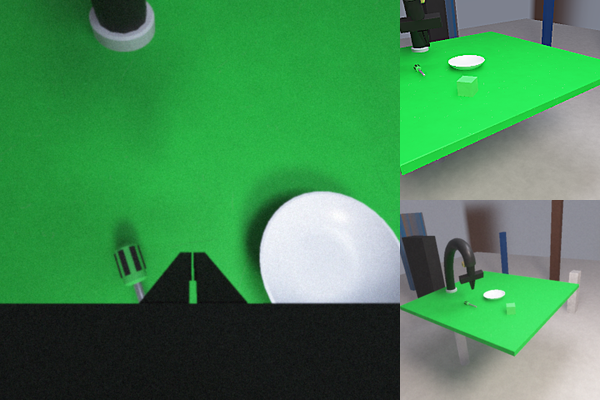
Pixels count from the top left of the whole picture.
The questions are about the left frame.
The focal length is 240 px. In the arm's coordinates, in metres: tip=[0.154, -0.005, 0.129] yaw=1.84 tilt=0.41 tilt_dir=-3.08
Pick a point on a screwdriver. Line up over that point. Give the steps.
Screwdriver: pixel (132, 267)
Spot straight below the gripper: (184, 260)
Offset right in the image ≈ -0.053 m
Offset up in the image ≈ -0.007 m
Image right, in the arm's axes = (cos(yaw), sin(yaw)) = (cos(1.84), sin(1.84)) = (-0.266, 0.964)
Image up, in the arm's axes = (-sin(yaw), cos(yaw)) = (-0.964, -0.266)
Move = offset right × image right + offset up × image up = -0.053 × (-0.266, 0.964) + (-0.007) × (-0.964, -0.266) = (0.021, -0.049) m
Goal = tip + move = (0.154, -0.005) + (0.021, -0.049) = (0.175, -0.054) m
Distance to move = √(0.021² + (-0.049)²) = 0.053 m
Lined up already (within 0.02 m)? 0.053 ≥ 0.02, so no
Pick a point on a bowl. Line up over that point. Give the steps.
Bowl: pixel (331, 253)
Spot straight below the gripper: (184, 260)
Offset right in the image ≈ 0.168 m
Offset up in the image ≈ 0.008 m
Image right, in the arm's axes = (cos(yaw), sin(yaw)) = (cos(1.84), sin(1.84)) = (-0.266, 0.964)
Image up, in the arm's axes = (-sin(yaw), cos(yaw)) = (-0.964, -0.266)
Move = offset right × image right + offset up × image up = 0.168 × (-0.266, 0.964) + 0.008 × (-0.964, -0.266) = (-0.052, 0.160) m
Goal = tip + move = (0.154, -0.005) + (-0.052, 0.160) = (0.102, 0.155) m
Distance to move = √((-0.052)² + 0.160²) = 0.168 m
Lined up already (within 0.02 m)? 0.168 ≥ 0.02, so no
